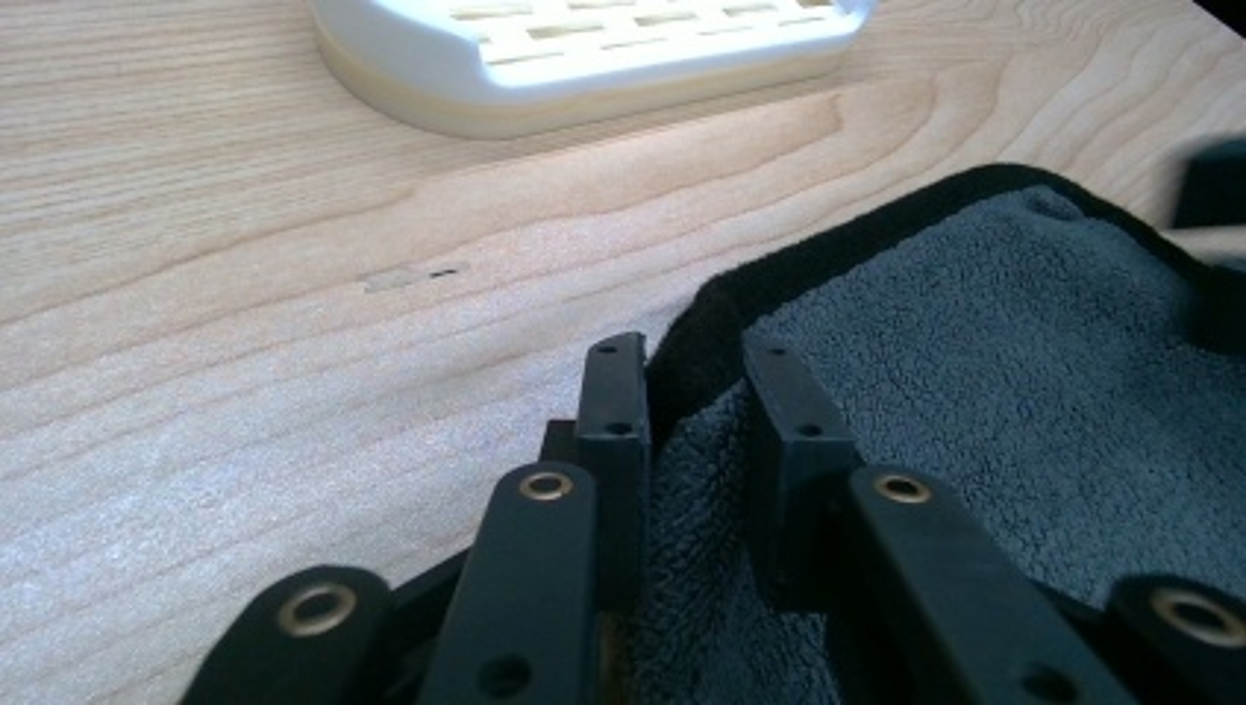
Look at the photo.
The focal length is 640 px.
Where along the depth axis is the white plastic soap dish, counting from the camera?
approx. 12.8 cm
